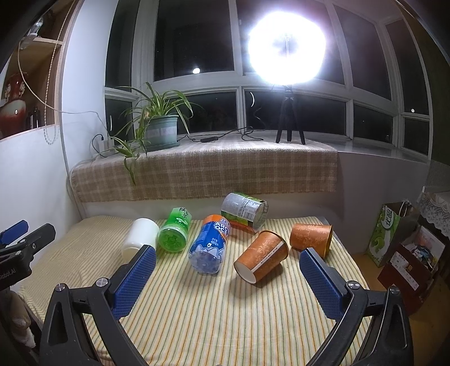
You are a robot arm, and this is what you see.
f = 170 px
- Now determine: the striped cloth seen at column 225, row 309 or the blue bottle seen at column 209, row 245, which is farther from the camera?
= blue bottle
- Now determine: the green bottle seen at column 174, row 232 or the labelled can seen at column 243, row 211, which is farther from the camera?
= labelled can
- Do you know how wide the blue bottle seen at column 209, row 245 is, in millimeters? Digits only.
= 61
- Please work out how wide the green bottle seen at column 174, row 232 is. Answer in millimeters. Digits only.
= 60
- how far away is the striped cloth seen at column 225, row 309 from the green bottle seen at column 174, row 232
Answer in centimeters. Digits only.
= 19.0
